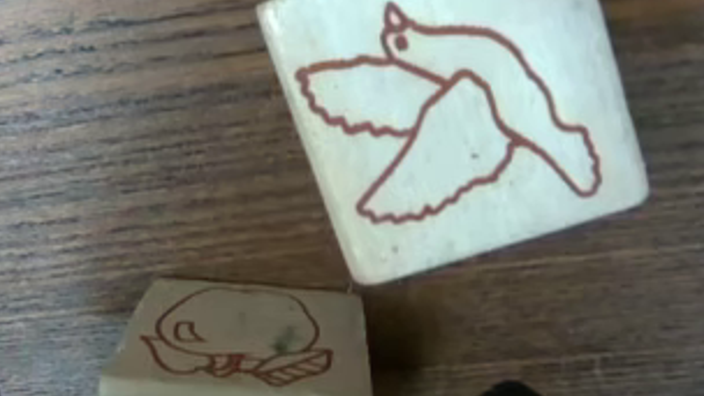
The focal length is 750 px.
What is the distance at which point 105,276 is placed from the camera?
0.356 feet

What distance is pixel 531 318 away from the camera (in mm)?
111

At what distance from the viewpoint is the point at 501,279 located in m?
0.109

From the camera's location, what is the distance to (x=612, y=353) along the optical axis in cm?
11.2

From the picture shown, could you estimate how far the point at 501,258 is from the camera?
0.108 m

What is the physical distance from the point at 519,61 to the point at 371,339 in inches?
2.13

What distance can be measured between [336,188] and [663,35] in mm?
53

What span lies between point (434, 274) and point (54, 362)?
0.194 feet

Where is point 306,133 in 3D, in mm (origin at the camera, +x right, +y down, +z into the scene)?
(-5, -6, 72)

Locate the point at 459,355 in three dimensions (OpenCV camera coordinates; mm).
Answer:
(15, 22, 112)

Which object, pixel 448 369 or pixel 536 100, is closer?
pixel 536 100

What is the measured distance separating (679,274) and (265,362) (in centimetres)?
5.9

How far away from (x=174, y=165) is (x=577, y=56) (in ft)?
0.187

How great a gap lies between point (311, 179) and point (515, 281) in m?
0.032

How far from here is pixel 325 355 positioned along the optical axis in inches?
3.56

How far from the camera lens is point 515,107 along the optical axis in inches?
2.81

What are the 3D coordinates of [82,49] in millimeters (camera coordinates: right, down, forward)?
(-37, -21, 99)

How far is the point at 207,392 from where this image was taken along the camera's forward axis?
0.081 m

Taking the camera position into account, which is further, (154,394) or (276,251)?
(276,251)

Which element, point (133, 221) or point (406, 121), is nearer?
point (406, 121)

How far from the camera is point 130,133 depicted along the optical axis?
0.337 ft
